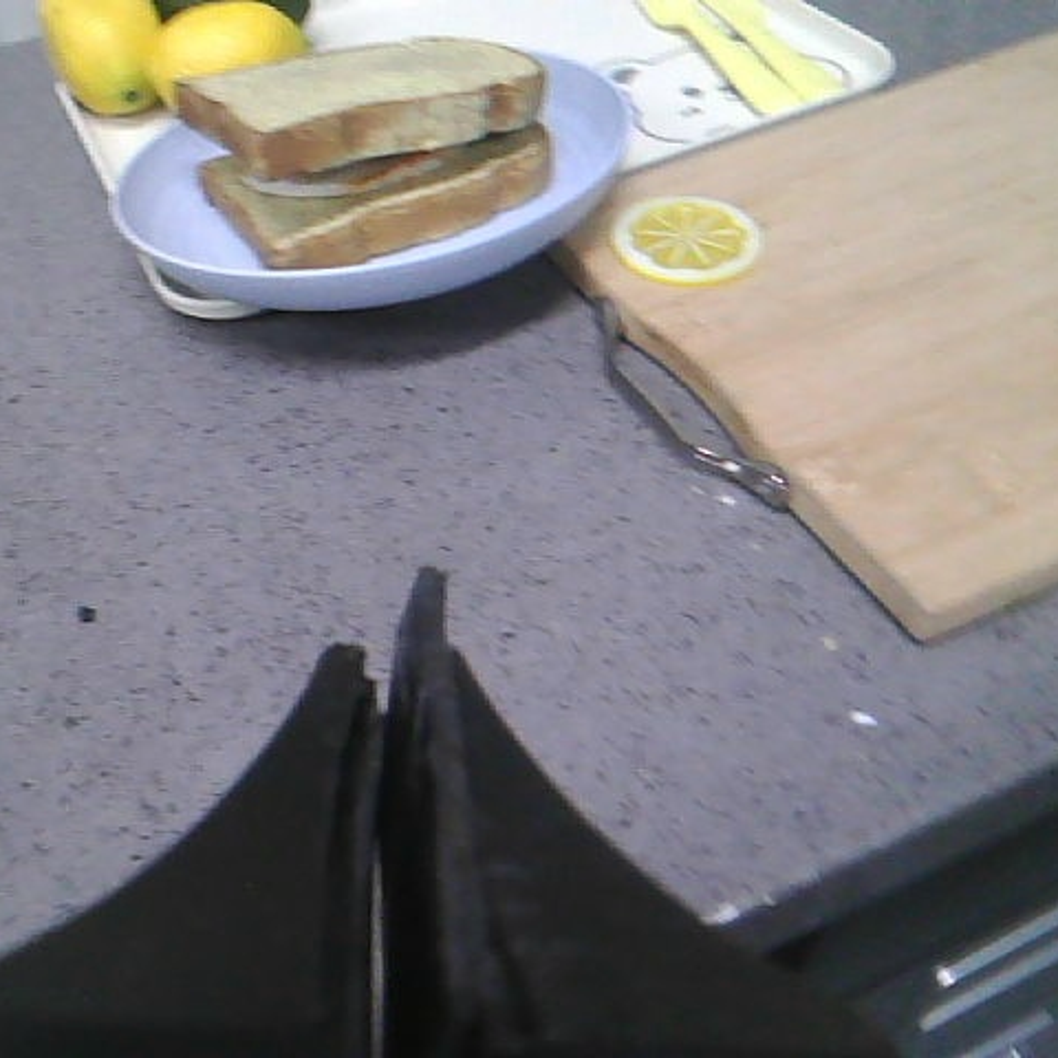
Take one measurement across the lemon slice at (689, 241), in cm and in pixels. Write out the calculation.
Real size ~ 5.9 cm
Edges: (611, 241), (761, 241)
Size in the image = 761 - 611 = 150 px
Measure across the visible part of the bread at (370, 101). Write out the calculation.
Real size ~ 14.0 cm
Edges: (203, 134), (543, 68)
Size in the image = sqrt((543 - 203)**2 + (134 - 68)**2) = 346 px
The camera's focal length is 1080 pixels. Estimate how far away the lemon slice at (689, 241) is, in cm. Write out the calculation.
Distance from the camera = focal length * real size / size in the image = 1080 * 5.9 / 150 = 42.5 cm
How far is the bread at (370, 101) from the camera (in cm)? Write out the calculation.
Distance from the camera = focal length * real size / size in the image = 1080 * 14.0 / 346 = 43.7 cm
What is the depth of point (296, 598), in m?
0.355
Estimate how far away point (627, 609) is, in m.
0.339
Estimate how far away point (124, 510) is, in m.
0.391
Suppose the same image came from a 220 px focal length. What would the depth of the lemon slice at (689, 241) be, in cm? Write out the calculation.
Distance from the camera = focal length * real size / size in the image = 220 * 5.9 / 150 = 8.7 cm
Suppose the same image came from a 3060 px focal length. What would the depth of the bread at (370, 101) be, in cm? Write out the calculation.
Distance from the camera = focal length * real size / size in the image = 3060 * 14.0 / 346 = 123.8 cm
